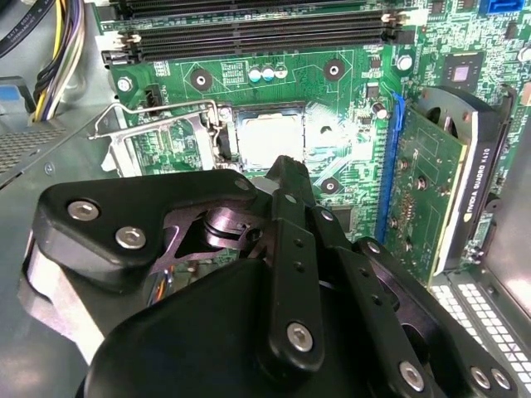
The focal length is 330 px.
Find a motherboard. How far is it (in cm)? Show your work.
Location: (319, 83)
Endpoints: (113, 143), (518, 143)
Apparent size = 518 - 113 = 405 px
True size ≈ 24.6 cm
Depth = focal length · true size / apparent size = 330 · 24.6 / 405 = 20.0 cm
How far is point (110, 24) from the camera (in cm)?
16.4
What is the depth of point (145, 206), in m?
0.08
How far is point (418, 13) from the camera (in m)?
0.15
